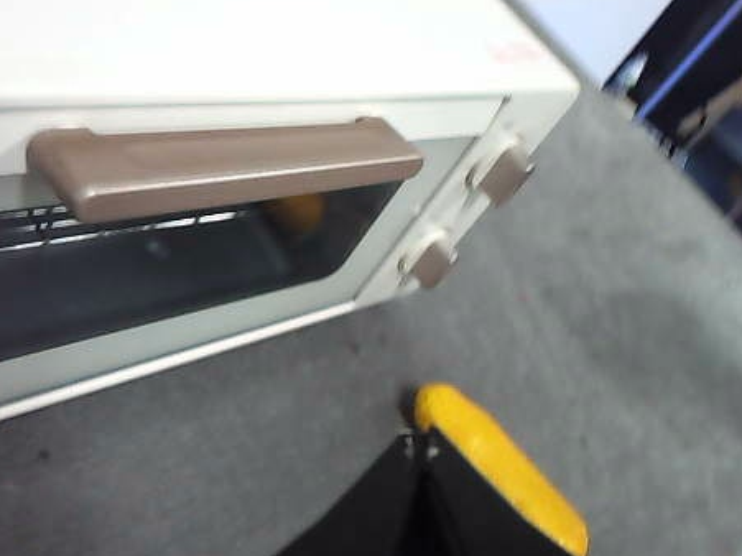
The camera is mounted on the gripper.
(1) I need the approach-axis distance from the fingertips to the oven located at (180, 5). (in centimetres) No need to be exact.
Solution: 16
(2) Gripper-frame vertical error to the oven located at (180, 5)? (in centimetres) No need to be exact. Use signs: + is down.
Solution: -8
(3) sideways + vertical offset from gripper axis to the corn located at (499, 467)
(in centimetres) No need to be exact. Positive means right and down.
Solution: (4, 17)
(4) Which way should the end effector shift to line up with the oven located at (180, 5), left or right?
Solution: left
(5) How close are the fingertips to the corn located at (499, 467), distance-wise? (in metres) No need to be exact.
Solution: 0.32
